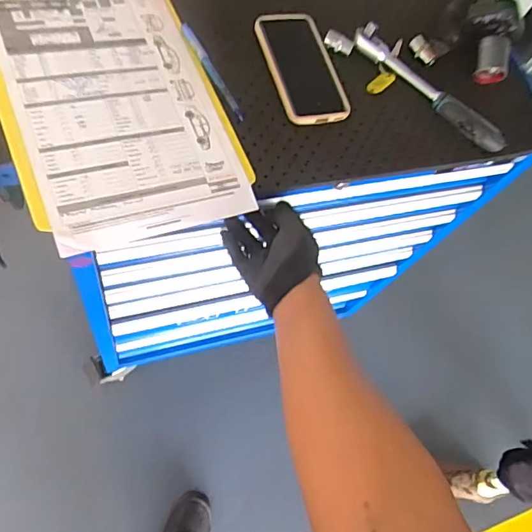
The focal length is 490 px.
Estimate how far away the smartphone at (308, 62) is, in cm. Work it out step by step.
Edge pixels: (280, 13), (324, 124)
True size across the line of sight ≈ 15.5 cm
Apparent size = √((324 − 280)² + (124 − 13)²) = 119 px
Depth = focal length × true size / apparent size = 490 × 15.5 / 119 = 63.8 cm
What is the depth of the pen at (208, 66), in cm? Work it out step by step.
Edge pixels: (183, 23), (242, 121)
True size across the line of sight ≈ 14.1 cm
Apparent size = √((242 − 183)² + (121 − 23)²) = 114 px
Depth = focal length × true size / apparent size = 490 × 14.1 / 114 = 60.6 cm
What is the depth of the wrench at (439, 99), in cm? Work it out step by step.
Edge pixels: (357, 28), (499, 151)
True size across the line of sight ≈ 25.1 cm
Apparent size = √((499 − 357)² + (151 − 28)²) = 188 px
Depth = focal length × true size / apparent size = 490 × 25.1 / 188 = 65.4 cm
